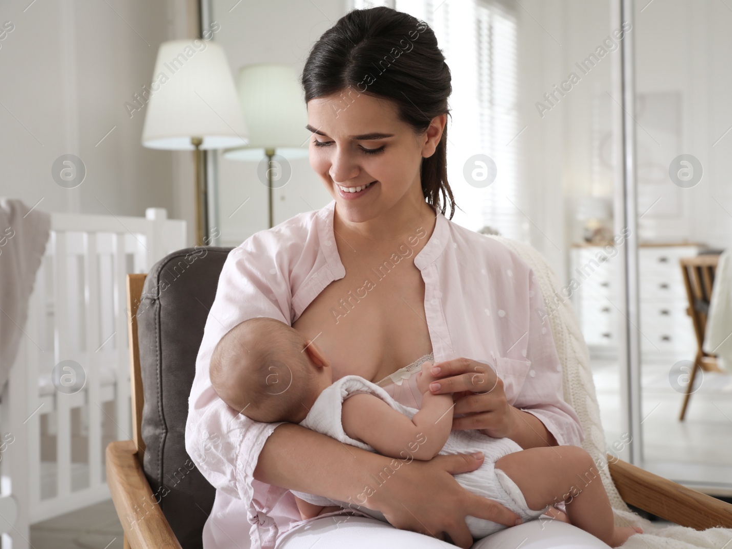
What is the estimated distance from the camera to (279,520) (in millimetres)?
965

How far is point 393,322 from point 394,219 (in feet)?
0.67

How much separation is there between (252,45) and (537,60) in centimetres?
170

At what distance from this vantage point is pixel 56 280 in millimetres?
2292

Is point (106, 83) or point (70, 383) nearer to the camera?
point (70, 383)

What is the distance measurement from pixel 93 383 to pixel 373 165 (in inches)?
70.1

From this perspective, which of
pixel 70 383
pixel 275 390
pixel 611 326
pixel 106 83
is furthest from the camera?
pixel 106 83

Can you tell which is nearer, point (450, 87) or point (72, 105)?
point (450, 87)

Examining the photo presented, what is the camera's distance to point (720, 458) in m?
2.64

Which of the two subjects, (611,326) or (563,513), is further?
(611,326)

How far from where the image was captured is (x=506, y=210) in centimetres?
299

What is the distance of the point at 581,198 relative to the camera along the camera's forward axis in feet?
9.23

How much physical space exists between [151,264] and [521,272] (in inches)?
72.6

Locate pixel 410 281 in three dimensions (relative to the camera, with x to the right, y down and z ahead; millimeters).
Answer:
(78, 12, 1092)

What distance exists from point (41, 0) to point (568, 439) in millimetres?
3201

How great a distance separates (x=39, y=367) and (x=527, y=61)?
2.41m

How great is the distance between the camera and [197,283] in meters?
1.18

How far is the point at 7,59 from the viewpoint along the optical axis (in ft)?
9.63

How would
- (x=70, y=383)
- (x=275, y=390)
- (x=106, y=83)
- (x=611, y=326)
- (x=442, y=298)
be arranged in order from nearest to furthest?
(x=275, y=390), (x=442, y=298), (x=70, y=383), (x=611, y=326), (x=106, y=83)

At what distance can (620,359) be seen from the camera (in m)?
2.78

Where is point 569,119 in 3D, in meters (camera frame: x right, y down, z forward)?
(0.91, -0.69, 2.81)

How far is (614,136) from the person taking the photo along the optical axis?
276 cm

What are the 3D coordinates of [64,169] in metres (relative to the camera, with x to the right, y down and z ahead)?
(-1.49, -0.52, 3.16)
